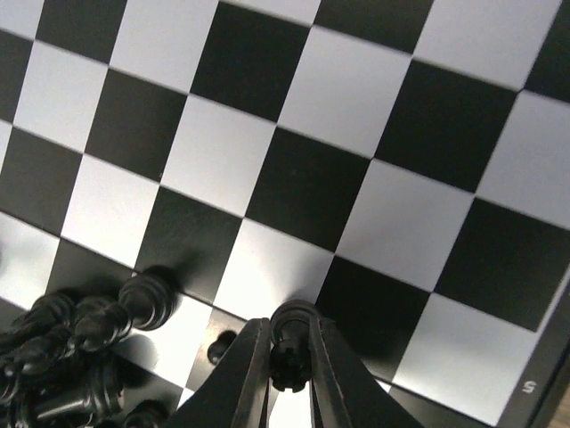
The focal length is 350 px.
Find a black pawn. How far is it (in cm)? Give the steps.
Position in the image: (145, 305)
Opposite edges: (86, 351), (168, 283)
Apparent size = sqrt((168 - 86)**2 + (351 - 283)**2) = 107 px
True size ~ 3.2 cm
Distance = focal length * true size / apparent size = 350 * 3.2 / 107 = 10.5 cm
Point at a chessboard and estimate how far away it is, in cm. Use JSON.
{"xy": [359, 158], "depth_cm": 10.6}
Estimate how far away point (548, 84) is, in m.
0.096
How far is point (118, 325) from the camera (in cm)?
9.8
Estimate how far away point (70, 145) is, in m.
0.123
